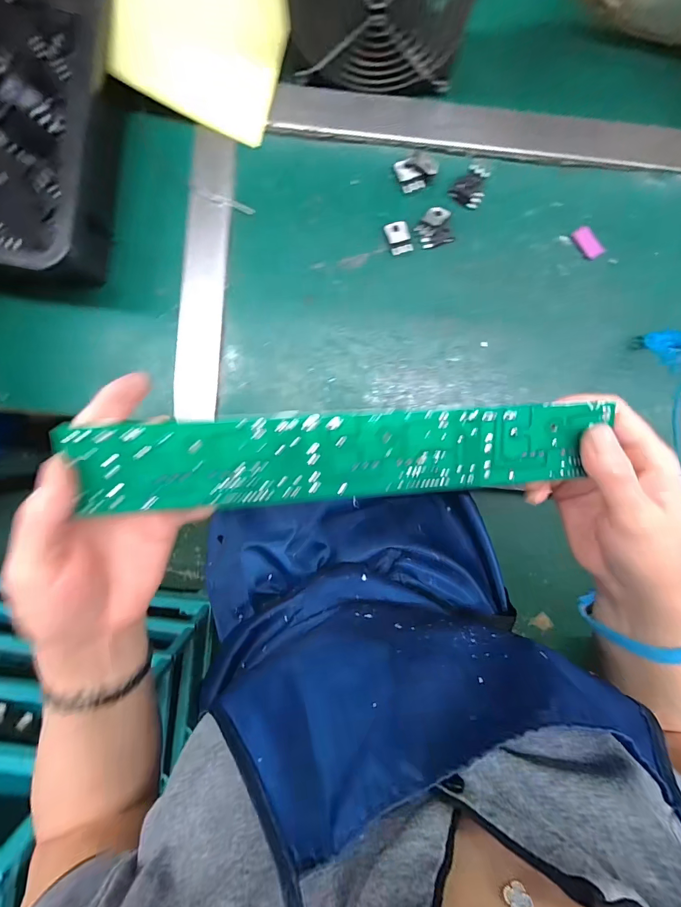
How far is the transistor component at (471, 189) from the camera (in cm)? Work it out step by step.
Endpoints: (485, 167), (458, 205)
Physical size ≈ 3.7 cm
Apparent size = √((485 − 458)² + (205 − 167)²) = 47 px
Focal length ≈ 370 px
Distance from the camera = focal length × physical size / apparent size = 370 × 3.7 / 47 = 29.1 cm
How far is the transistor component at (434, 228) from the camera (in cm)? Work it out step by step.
Endpoints: (432, 206), (432, 249)
Physical size ≈ 3.4 cm
Apparent size = 249 − 206 = 43 px
Distance from the camera = focal length × physical size / apparent size = 370 × 3.4 / 43 = 29.3 cm
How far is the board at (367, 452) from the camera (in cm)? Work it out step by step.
Endpoints: (52, 452), (615, 420)
Physical size ≈ 29.1 cm
Apparent size = √((615 − 52)² + (452 − 420)²) = 564 px
Distance from the camera = focal length × physical size / apparent size = 370 × 29.1 / 564 = 19.1 cm
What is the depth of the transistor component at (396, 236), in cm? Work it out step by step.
Endpoints: (394, 221), (404, 254)
Physical size ≈ 2.7 cm
Apparent size = √((404 − 394)² + (254 − 221)²) = 34 px
Distance from the camera = focal length × physical size / apparent size = 370 × 2.7 / 34 = 29.4 cm
